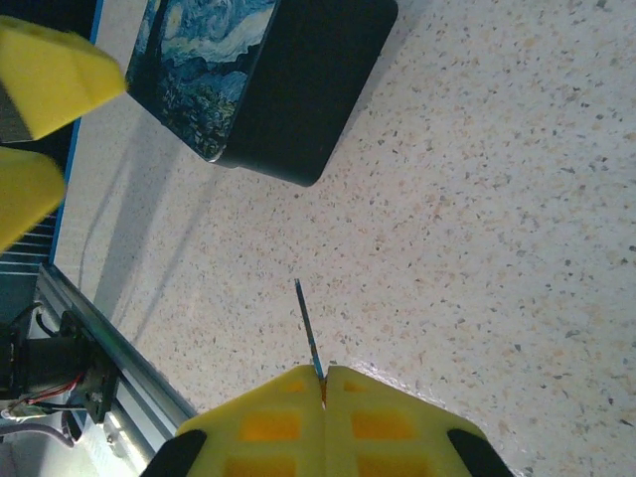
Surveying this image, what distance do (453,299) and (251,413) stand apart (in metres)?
0.137

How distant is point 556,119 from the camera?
0.534 ft

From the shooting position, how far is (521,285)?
0.541 feet

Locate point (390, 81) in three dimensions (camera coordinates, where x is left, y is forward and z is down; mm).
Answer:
(-41, 223, -92)

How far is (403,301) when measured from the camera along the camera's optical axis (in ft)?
0.663

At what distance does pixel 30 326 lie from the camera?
71.6 centimetres

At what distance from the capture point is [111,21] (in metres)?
0.591

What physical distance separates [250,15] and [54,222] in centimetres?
70.0

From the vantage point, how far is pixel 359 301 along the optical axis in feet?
0.726

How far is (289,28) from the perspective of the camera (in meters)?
0.186

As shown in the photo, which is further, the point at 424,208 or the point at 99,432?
the point at 99,432

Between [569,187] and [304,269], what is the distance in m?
0.153

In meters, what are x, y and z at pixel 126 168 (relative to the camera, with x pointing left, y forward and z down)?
(0.240, 0.481, -0.092)

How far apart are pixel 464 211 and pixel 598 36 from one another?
8.6 centimetres

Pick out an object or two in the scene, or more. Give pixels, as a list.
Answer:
- key (307, 323)

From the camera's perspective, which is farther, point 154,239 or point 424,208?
point 154,239

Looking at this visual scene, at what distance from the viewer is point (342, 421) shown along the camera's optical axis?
66mm

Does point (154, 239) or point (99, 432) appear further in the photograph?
point (99, 432)
